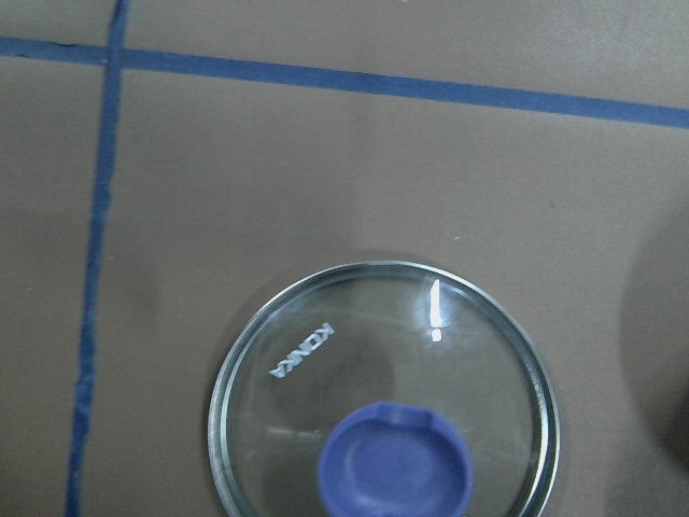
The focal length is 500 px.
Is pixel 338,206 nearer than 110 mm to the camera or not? No.
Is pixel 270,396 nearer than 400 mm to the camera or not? Yes.
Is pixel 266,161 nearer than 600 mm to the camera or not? Yes.
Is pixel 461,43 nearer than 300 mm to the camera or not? Yes.
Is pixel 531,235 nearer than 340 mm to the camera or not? Yes.
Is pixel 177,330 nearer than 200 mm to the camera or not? No.
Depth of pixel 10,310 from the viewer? The z-distance from the camera to pixel 10,310 is 256 mm.
